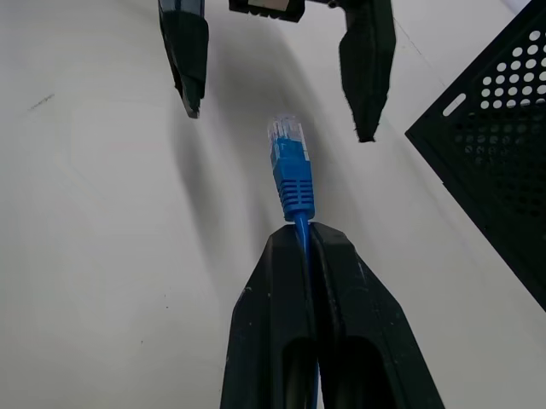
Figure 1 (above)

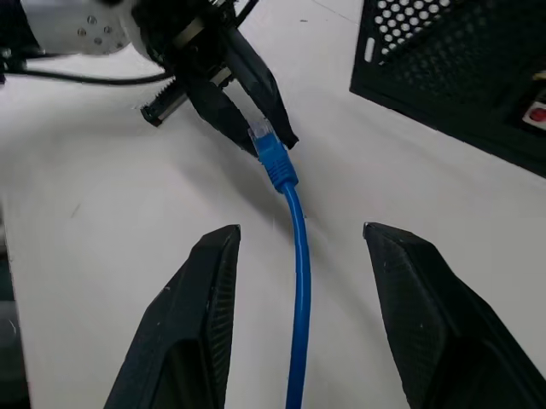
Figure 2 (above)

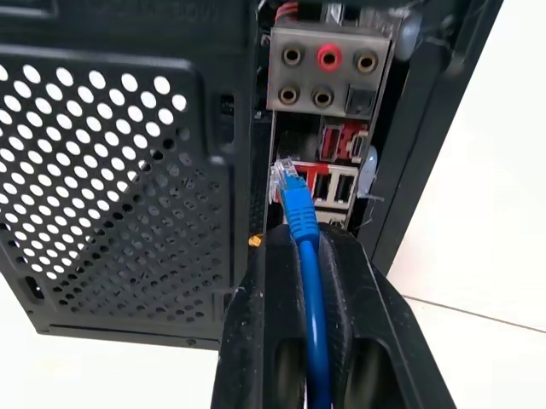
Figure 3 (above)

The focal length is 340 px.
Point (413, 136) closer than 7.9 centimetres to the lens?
nope
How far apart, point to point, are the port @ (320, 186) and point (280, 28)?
It's about 5.8 centimetres.
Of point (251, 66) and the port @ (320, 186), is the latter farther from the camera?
yep
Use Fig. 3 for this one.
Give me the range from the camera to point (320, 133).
Point (320, 133) sits about 12.2 centimetres away.
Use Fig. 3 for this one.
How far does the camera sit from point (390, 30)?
10.2 centimetres, roughly.
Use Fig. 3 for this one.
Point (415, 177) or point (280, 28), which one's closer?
Point (280, 28) is the nearer one.
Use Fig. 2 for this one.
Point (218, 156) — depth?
Close to 25.4 centimetres.
